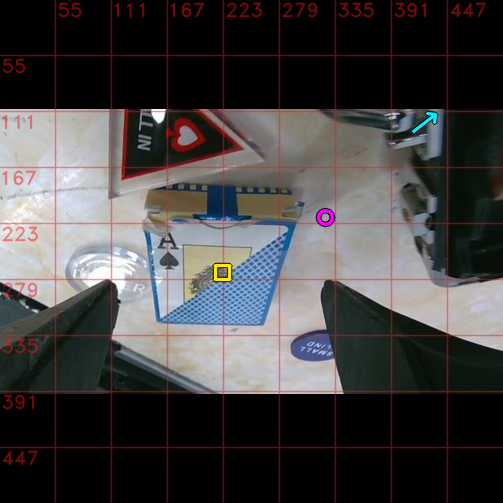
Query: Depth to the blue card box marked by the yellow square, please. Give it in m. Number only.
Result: 0.170
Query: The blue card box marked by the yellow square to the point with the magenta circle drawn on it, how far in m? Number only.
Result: 0.058
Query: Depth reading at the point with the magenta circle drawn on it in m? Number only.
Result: 0.176
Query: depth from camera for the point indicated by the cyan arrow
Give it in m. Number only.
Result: 0.098
